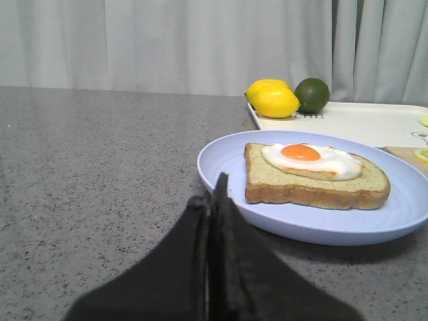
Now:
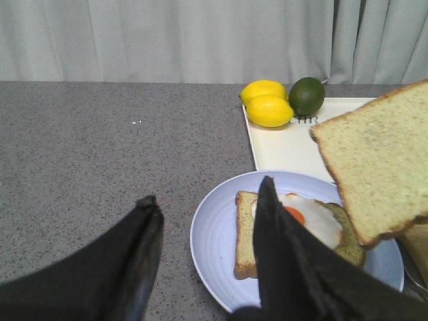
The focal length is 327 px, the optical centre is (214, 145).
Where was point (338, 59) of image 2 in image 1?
[338, 74]
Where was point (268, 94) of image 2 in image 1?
[273, 86]
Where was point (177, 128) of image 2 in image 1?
[182, 117]
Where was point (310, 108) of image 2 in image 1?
[315, 103]
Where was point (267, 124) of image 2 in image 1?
[272, 113]
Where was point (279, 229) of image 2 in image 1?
on the gripper
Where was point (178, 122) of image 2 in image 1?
[184, 114]
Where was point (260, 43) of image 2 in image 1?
[263, 56]
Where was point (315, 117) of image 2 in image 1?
[321, 115]
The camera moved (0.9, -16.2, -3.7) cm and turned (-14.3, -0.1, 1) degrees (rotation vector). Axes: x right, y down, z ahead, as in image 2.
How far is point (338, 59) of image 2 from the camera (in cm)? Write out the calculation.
Same point in image 1: (338, 74)
Lens distortion: small
With the camera's turn undone = (338, 74) rotated by (14.3, 0.1, -1) degrees = (348, -21)
Shift in y = -21 - 59 = -80 px
Pixels from centre = -21 - 145 = -166 px
Depth = (focal length * move down - pixels from centre * move ahead) / shift = (327 * (-16.2) - (-166) * (-3.7)) / (-80) = (-5297.4 - 614.2) / (-80) = -5911.6 / (-80) = 73.9 cm
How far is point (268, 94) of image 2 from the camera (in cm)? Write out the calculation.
Same point in image 1: (273, 86)
Lens distortion: small
With the camera's turn undone = (273, 86) rotated by (14.3, 0.1, -1) degrees = (277, -5)
Shift in y = -5 - 94 = -99 px
Pixels from centre = -5 - 145 = -150 px
Depth = (focal length * move down - pixels from centre * move ahead) / shift = (327 * (-16.2) - (-150) * (-3.7)) / (-99) = (-5297.4 - 555) / (-99) = -5852.4 / (-99) = 59.1 cm
